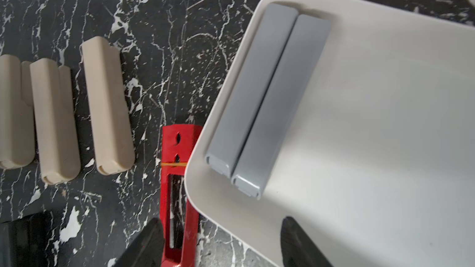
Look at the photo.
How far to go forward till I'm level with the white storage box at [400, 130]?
79 mm
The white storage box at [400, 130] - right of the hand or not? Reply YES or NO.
YES
